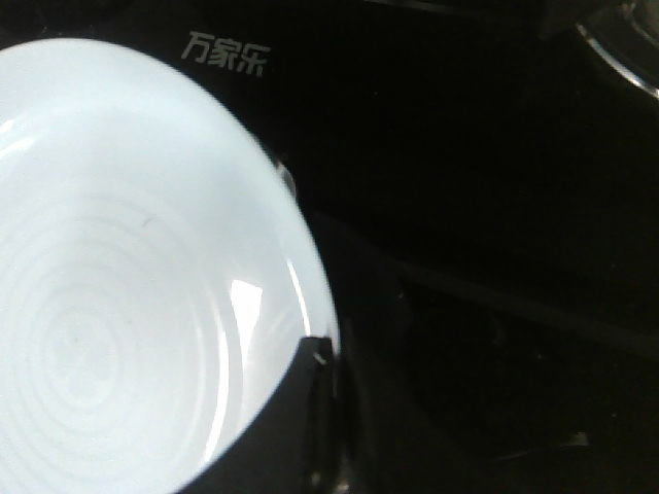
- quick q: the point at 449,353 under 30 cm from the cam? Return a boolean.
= true
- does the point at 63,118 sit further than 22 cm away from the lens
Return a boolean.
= false
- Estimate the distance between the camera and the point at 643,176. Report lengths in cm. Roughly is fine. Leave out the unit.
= 19
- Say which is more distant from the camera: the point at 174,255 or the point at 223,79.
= point at 223,79
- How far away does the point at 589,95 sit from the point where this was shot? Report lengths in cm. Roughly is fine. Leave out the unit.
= 20
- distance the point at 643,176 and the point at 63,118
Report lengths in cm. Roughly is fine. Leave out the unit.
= 20
